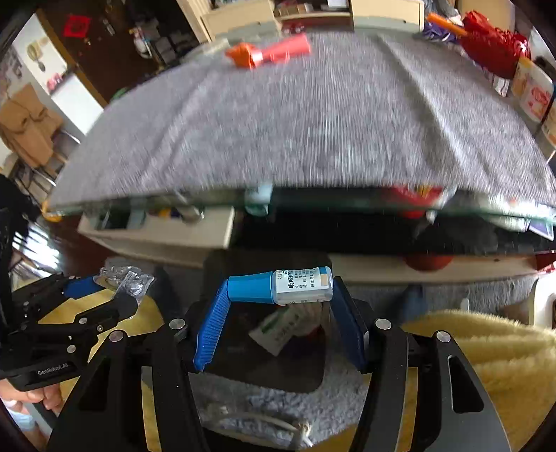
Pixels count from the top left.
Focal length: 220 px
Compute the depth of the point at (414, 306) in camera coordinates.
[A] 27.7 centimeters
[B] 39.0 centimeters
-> B
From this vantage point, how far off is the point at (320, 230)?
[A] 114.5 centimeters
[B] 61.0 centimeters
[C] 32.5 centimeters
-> C
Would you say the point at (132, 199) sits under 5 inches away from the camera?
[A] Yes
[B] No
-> B
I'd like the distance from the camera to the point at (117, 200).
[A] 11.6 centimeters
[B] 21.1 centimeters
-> B
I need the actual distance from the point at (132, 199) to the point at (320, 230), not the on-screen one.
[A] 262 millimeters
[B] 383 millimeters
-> A
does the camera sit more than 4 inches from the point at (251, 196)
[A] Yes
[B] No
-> A
